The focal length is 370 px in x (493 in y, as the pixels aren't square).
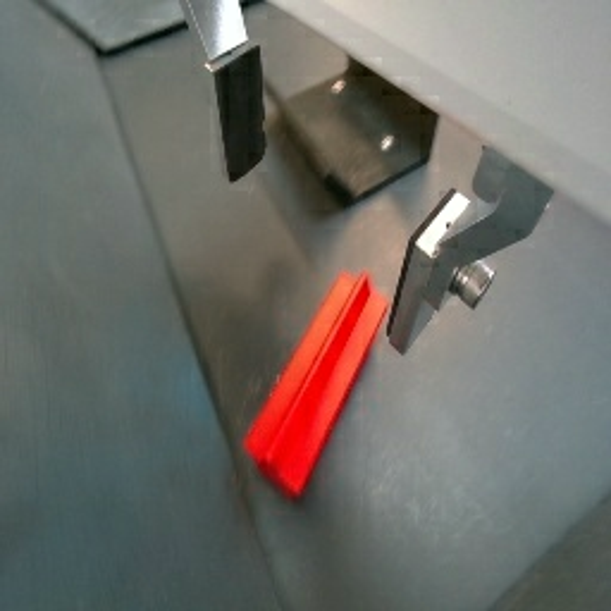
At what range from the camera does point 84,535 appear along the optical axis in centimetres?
13.6

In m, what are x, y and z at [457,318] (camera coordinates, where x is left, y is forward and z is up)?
(-0.105, 0.246, -0.007)

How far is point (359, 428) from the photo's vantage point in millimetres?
216

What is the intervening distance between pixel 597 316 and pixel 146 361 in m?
0.28

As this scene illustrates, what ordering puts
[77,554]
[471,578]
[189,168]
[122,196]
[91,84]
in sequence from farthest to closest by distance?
[91,84]
[189,168]
[122,196]
[471,578]
[77,554]

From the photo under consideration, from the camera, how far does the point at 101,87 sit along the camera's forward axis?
371 millimetres

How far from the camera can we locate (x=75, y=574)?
12.7 centimetres

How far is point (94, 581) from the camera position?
12.9 cm

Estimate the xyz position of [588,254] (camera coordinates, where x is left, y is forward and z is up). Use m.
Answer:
(-0.208, 0.265, 0.028)

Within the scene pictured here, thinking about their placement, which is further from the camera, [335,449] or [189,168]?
[189,168]

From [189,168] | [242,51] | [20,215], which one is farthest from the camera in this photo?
[189,168]

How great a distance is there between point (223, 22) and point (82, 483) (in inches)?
5.88

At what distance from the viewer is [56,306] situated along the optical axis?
7.29 inches

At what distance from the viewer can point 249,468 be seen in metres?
0.21

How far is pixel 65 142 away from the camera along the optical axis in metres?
0.27

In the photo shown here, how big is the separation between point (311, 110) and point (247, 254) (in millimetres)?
133

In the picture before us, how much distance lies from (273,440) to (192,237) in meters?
0.15

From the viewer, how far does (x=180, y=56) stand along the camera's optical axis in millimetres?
411

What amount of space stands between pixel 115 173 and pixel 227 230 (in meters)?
0.10

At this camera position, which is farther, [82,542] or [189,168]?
[189,168]

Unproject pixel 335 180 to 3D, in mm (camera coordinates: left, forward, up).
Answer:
(-30, 300, 76)

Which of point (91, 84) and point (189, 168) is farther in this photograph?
point (91, 84)

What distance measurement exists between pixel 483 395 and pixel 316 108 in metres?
0.23
